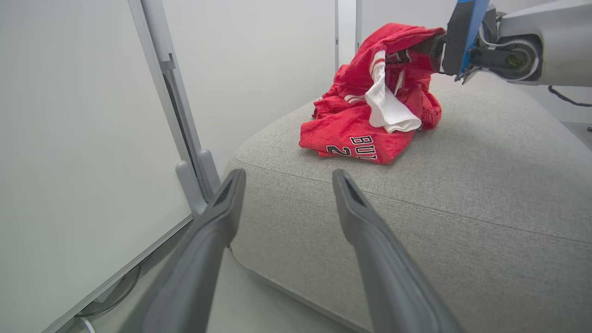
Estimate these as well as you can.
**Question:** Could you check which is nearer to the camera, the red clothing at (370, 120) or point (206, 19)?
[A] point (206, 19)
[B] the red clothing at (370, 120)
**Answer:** B

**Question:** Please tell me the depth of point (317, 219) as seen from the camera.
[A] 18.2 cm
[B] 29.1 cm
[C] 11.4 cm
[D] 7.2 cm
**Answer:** B

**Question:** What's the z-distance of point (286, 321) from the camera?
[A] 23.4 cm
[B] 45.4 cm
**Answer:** B

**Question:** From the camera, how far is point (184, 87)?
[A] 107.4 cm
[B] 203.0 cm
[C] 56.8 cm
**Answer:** C

